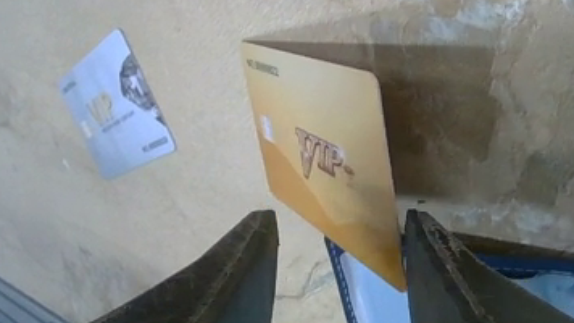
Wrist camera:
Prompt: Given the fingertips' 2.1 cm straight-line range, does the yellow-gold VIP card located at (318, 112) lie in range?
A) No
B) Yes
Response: A

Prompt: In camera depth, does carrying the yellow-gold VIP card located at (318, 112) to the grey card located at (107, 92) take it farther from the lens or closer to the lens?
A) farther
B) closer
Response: A

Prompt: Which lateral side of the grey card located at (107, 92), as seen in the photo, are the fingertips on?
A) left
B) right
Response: B

